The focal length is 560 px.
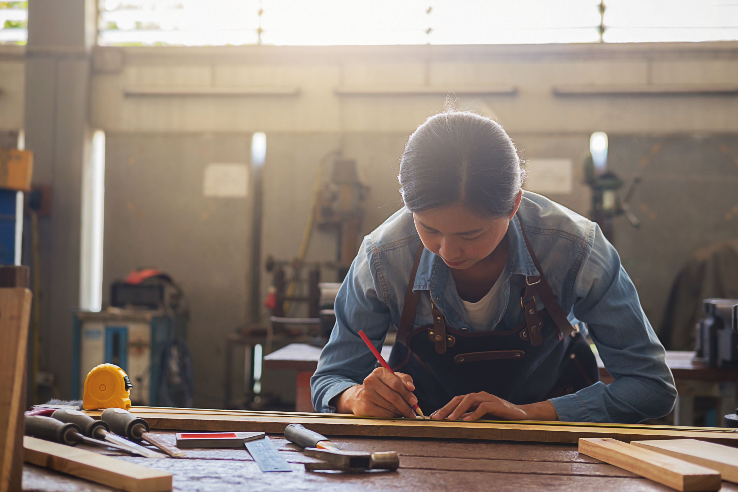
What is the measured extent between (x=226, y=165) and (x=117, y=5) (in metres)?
1.69

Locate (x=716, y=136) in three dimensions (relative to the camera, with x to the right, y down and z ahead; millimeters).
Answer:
(2719, -857, 4387)

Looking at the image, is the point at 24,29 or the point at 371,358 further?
the point at 24,29

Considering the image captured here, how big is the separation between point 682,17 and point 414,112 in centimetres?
225

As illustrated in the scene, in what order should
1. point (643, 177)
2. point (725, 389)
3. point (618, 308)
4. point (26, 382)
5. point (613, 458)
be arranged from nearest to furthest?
point (26, 382) < point (613, 458) < point (618, 308) < point (725, 389) < point (643, 177)

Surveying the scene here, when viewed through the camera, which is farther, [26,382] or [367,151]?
[367,151]

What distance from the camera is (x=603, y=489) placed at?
78 cm

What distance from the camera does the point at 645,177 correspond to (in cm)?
442

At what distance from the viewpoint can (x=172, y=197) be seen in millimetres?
4727

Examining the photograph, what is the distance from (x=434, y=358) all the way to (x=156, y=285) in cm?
327

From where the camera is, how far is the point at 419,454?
0.95 meters

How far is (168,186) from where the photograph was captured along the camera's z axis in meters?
4.73

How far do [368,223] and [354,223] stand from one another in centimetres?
28

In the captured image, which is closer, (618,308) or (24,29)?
(618,308)

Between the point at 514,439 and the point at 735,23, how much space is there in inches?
188

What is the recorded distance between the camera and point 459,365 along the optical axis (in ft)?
4.79

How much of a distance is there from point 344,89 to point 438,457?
404 centimetres

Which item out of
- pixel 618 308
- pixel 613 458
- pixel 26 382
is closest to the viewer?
pixel 26 382

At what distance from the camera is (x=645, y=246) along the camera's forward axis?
440cm

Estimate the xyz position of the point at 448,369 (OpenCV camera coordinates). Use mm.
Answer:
(208, 323, 1474)

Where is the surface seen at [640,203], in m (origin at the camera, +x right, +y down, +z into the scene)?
(2.14, -0.34, 4.43)

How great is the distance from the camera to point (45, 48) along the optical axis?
15.3 feet

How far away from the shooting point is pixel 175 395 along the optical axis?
14.4 ft
